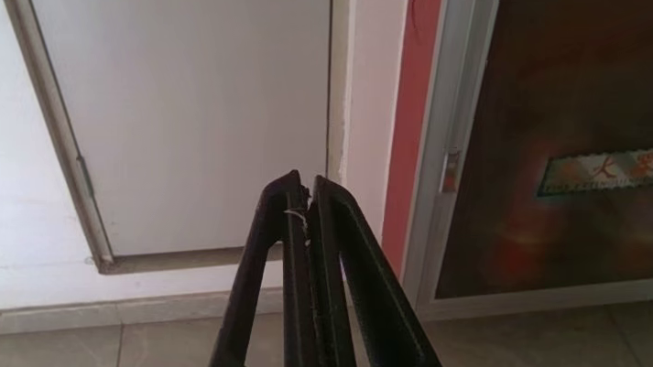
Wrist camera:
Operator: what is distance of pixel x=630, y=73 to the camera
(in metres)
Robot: Roughly 0.973 metres from the viewpoint.
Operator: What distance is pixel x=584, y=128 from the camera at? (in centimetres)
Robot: About 103.1 centimetres from the camera.
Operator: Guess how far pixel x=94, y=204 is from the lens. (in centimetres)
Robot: It's about 124.5 centimetres away.
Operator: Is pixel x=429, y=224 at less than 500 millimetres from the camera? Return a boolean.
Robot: false
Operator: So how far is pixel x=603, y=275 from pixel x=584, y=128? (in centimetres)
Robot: Roughly 41.6 centimetres in a straight line.
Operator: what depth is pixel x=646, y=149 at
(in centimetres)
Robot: The depth is 108.3 centimetres.
